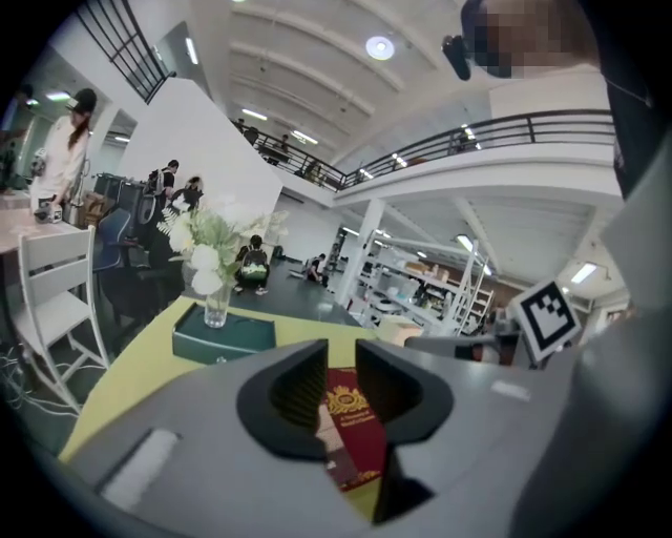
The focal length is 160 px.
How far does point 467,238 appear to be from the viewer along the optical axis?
2.78 metres

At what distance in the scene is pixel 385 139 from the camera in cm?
482.9

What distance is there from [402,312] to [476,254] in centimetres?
128.3

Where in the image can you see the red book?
[354, 434]

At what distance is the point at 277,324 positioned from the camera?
567 millimetres

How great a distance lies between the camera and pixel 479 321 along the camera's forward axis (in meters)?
4.66

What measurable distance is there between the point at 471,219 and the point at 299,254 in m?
5.31

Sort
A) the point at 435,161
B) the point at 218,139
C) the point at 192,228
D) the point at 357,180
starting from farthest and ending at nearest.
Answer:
1. the point at 357,180
2. the point at 218,139
3. the point at 435,161
4. the point at 192,228

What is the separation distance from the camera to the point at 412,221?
4.21m

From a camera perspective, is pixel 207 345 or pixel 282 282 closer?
pixel 207 345

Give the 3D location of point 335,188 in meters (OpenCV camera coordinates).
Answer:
(-0.104, -2.595, 5.265)

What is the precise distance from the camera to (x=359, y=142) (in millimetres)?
4819

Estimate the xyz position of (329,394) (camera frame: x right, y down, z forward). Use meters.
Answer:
(-0.020, 0.289, 0.286)

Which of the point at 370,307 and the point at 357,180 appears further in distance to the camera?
the point at 357,180

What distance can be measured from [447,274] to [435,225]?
2.77 m

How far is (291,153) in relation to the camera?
14.047 ft

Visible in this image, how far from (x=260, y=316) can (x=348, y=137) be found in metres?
7.51

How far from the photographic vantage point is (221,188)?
2488mm
